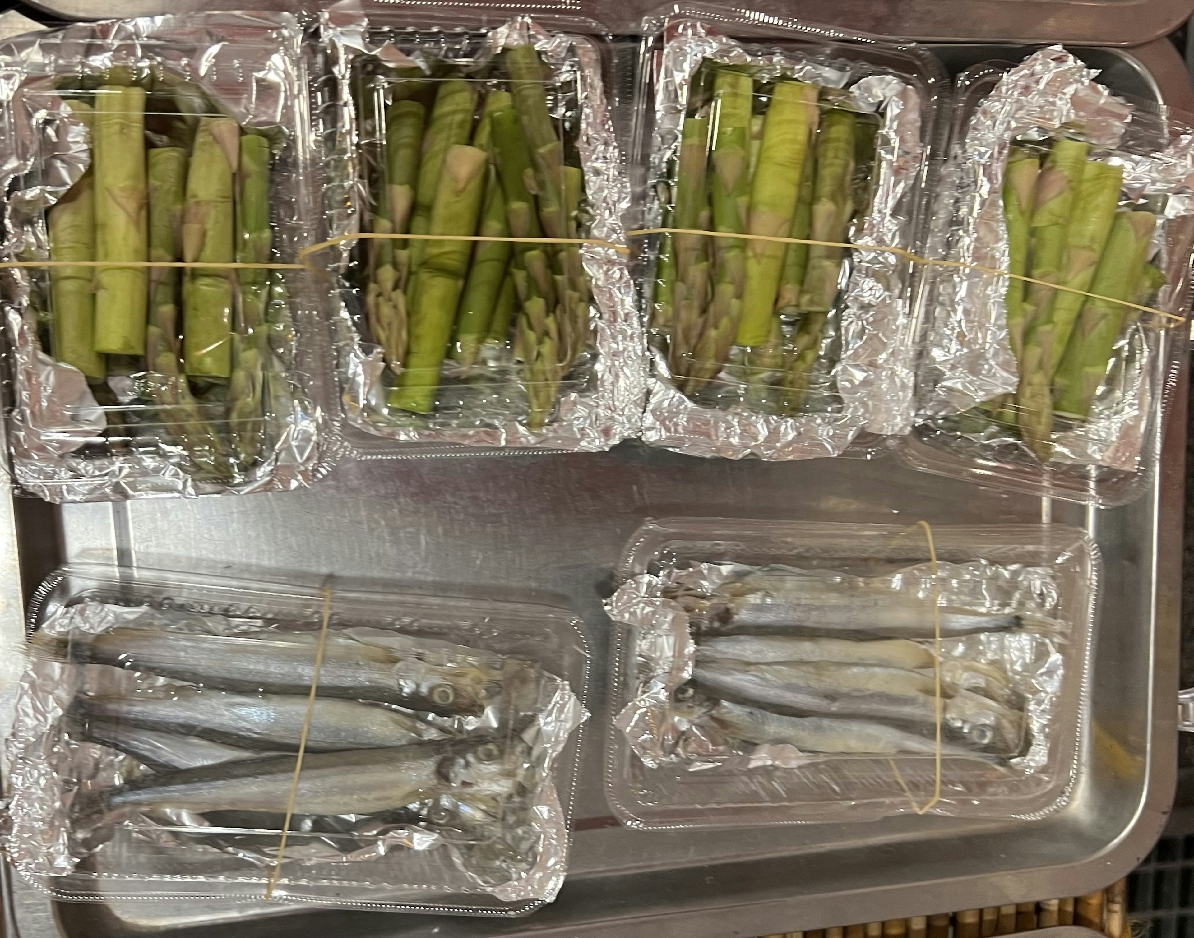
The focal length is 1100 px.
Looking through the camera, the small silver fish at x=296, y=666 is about 37.0 cm away.
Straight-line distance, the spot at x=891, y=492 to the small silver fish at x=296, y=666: 22.9 cm.
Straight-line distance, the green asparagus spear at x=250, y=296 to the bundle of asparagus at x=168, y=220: 3.3 cm.
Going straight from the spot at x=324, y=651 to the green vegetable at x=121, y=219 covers 15.2 cm.
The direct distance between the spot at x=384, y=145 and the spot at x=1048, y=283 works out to 22.7 cm.
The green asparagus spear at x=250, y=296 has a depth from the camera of 34.3 cm.
